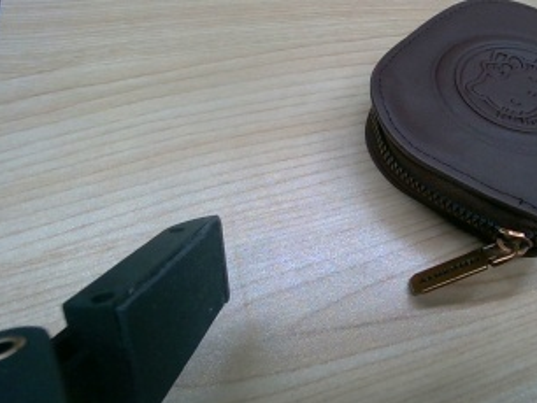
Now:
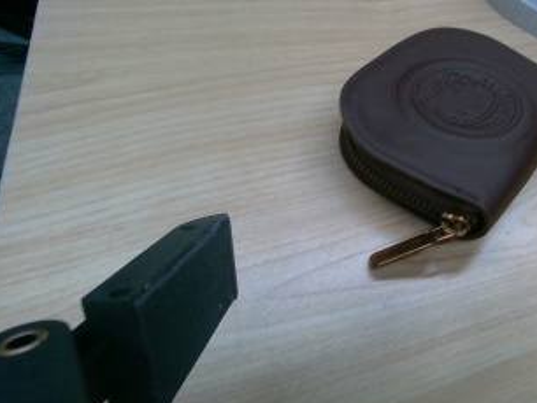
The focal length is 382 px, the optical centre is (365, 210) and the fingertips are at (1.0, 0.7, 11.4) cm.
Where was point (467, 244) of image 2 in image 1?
[523, 262]
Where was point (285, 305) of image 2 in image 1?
[307, 344]
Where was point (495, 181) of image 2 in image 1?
out of view
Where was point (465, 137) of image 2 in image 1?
[523, 134]
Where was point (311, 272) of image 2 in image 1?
[340, 299]
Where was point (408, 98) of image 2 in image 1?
[450, 85]
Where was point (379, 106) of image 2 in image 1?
[417, 94]
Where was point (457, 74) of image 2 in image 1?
[505, 55]
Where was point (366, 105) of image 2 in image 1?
[401, 92]
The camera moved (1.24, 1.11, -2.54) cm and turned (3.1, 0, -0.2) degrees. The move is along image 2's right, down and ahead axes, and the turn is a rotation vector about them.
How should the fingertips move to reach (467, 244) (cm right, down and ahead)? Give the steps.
Same point in image 1: (523, 262)
Lens distortion: small
Without the rotation = (523, 262) rotated by (-3.1, 0, 0.2) degrees = (524, 284)
Disparity in x = 524 - 467 = 57 px
Pixels from centre = 524 - 365 = 159 px
Depth = (focal length * move right - pixels from centre * move ahead) / disparity = (382 * 1.24 - 159 * (-2.54)) / 57 = (473.68 - (-403.86)) / 57 = 877.54 / 57 = 15.4 cm
Right of the camera = (x - centre x) * depth / focal length = (467 - 365) * 15.4 / 382 = 4.1 cm
Down from the camera = (y - centre y) * depth / focal length = (244 - 210) * 15.4 / 382 = 1.4 cm
Offset = (right, down, depth) - fingertips = (4.1, 1.4, 15.4) - (1.0, 0.7, 11.4) = (3.1, 0.7, 4.0) cm
Between the fingers? no
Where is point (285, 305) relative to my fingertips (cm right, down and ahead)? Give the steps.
Same point in image 1: (307, 344)
Lens distortion: small
Without the rotation = (307, 344) rotated by (-3.1, 0, 0.2) degrees = (305, 367)
Disparity in y = 367 - 305 = 62 px
Pixels from centre = 367 - 210 = 157 px
Depth = (focal length * move down - pixels from centre * move ahead) / disparity = (382 * 1.11 - 157 * (-2.54)) / 62 = (424.02 - (-398.78)) / 62 = 822.8 / 62 = 13.3 cm
Right of the camera = (x - centre x) * depth / focal length = (285 - 365) * 13.3 / 382 = -2.8 cm
Down from the camera = (y - centre y) * depth / focal length = (305 - 210) * 13.3 / 382 = 3.3 cm
Offset = (right, down, depth) - fingertips = (-2.8, 3.3, 13.3) - (1.0, 0.7, 11.4) = (-3.8, 2.6, 1.9) cm
Between the fingers? no
